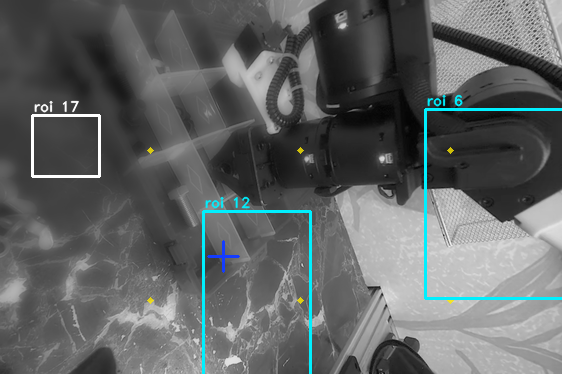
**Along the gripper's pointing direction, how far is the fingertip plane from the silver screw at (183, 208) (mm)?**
Estimated 234 mm.

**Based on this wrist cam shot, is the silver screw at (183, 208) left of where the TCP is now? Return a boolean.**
True

